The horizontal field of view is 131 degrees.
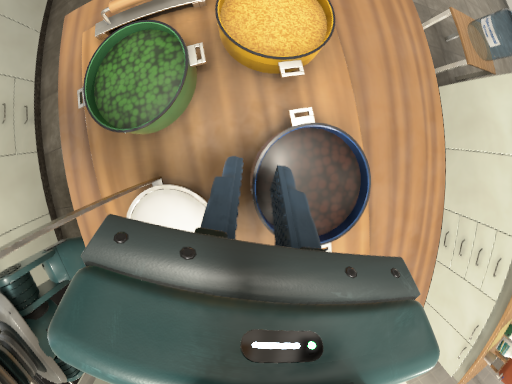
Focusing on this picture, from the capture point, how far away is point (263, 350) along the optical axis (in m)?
0.039

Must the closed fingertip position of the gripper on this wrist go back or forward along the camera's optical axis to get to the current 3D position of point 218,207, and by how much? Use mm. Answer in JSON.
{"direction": "back", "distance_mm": 55}

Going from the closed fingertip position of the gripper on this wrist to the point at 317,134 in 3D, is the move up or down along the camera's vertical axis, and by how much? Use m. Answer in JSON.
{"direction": "up", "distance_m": 0.048}

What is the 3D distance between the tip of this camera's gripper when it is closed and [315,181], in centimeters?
10.1

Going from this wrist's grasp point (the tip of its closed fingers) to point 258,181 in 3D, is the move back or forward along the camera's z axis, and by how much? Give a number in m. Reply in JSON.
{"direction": "forward", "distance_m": 0.077}

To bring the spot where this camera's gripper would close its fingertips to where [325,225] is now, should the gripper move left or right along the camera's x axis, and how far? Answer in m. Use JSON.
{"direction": "right", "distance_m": 0.078}

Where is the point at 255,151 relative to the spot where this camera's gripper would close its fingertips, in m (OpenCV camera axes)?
(-0.001, -0.035, 0.105)

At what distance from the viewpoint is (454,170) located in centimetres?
99.3

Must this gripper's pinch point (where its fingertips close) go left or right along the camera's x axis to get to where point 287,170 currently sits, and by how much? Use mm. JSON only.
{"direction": "right", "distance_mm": 20}

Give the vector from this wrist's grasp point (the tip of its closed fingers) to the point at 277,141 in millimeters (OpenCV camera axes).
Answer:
(21, -39, 70)

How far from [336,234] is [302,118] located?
0.422ft

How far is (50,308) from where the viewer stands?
0.351 m

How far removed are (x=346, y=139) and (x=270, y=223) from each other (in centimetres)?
12.1

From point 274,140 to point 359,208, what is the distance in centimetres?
12.1

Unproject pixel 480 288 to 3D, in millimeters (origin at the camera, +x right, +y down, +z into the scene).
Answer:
(1352, 581, 761)

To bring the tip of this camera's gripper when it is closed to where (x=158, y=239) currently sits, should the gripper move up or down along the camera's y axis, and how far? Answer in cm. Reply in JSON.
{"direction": "down", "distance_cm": 2.6}

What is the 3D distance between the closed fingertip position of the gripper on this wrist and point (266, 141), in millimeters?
114

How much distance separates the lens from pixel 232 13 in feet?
0.621

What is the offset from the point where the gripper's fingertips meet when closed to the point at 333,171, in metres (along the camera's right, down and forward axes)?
(0.083, -0.010, 0.078)

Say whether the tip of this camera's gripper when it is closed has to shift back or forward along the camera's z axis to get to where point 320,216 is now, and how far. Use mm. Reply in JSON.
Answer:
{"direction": "forward", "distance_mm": 88}
